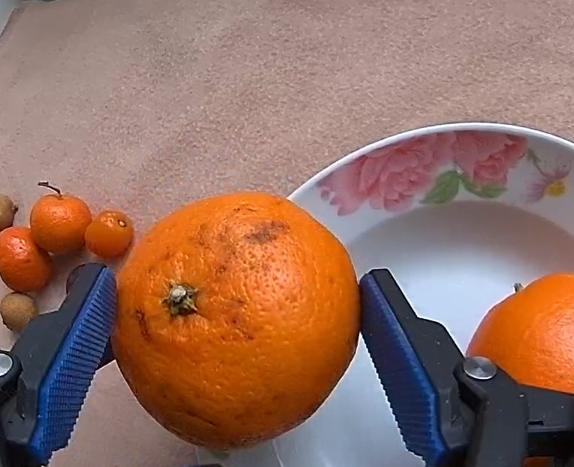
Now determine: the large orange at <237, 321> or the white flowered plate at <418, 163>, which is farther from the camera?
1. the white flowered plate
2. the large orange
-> 1.
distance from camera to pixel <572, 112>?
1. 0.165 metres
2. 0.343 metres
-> 1.
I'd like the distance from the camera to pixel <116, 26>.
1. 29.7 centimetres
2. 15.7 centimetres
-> 1.
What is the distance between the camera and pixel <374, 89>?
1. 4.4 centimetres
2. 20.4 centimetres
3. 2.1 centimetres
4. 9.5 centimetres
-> 2.
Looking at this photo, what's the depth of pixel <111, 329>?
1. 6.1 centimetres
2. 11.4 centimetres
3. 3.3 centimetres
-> 2.
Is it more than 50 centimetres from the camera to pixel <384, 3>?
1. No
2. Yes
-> 1.
